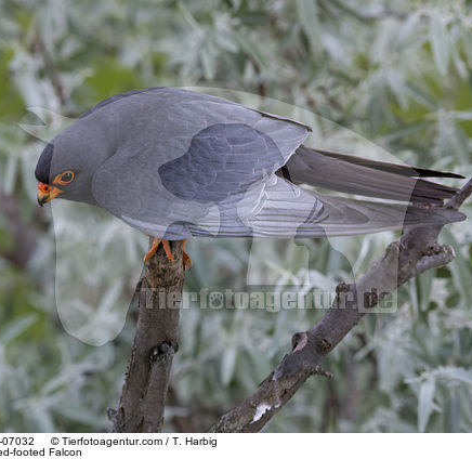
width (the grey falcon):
4.0 inches.
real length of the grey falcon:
10.5 inches.
